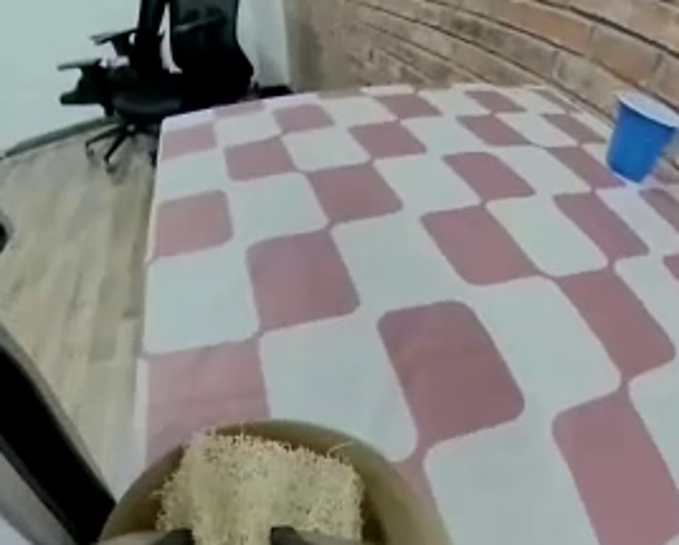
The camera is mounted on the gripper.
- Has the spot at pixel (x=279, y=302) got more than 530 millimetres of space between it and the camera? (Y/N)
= N
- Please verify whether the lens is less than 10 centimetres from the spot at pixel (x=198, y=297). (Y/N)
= N
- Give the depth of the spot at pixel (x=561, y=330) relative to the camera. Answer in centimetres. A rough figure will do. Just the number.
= 24
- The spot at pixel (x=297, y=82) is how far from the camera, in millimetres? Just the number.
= 2594
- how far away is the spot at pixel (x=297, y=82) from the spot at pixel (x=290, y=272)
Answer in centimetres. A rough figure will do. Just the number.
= 267
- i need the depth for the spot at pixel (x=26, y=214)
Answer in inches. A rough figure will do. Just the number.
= 69
